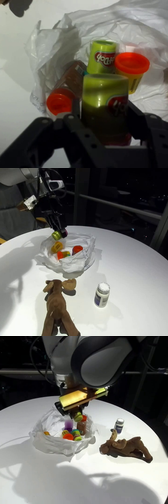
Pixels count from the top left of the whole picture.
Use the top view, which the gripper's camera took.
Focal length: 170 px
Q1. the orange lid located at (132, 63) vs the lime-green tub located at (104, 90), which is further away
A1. The orange lid.

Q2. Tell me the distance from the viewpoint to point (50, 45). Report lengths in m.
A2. Roughly 0.215m.

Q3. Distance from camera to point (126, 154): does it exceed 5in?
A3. Nope.

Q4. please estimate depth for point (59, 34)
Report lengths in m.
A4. Roughly 0.208m.

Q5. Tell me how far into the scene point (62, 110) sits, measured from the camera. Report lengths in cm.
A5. Roughly 24.5cm.

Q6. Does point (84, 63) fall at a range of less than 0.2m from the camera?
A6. Nope.

